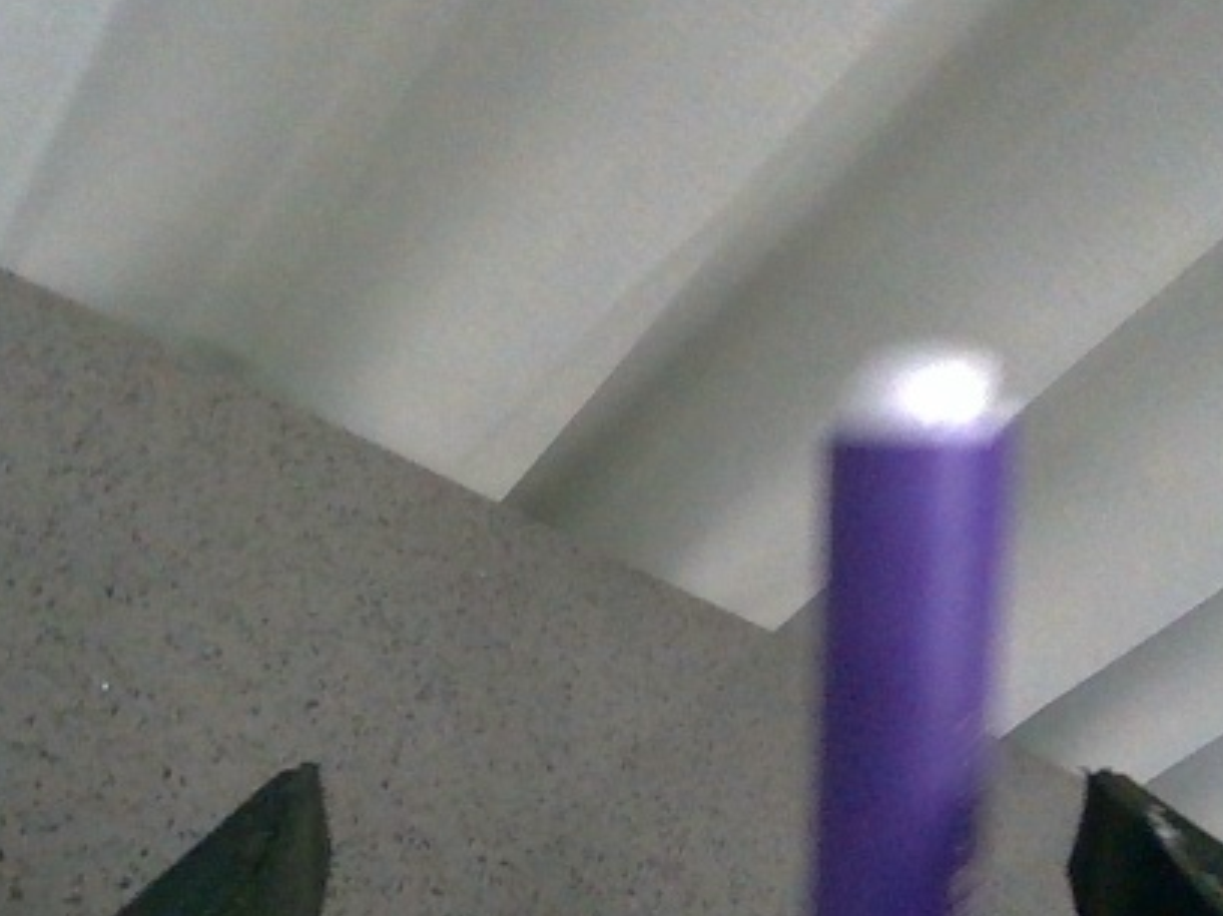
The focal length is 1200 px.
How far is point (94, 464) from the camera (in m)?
0.32
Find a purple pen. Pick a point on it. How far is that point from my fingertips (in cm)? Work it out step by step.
Where the fingertips would meet: at (688, 820), depth ≈ 10.2 cm
Purple pen: at (921, 445), depth ≈ 9.2 cm
Ahead = object depth - fingertip depth = 9.2 - 10.2 = -1.0 cm
Right of the fingertips ≈ 1.7 cm
Down from the fingertips ≈ -3.1 cm
Straight-line distance = √(ahead² + right² + down²) = √((-1.0)² + 1.7² + (-3.1)²) = 3.7 cm
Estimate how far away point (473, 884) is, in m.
0.31
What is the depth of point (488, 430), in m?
0.42
